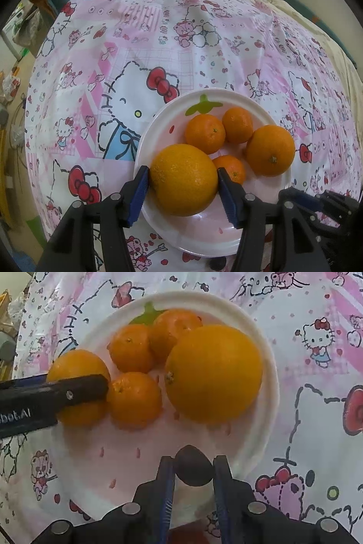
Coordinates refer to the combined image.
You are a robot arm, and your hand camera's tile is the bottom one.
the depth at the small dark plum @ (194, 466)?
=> 12 cm
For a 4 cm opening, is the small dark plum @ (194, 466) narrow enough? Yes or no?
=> Yes
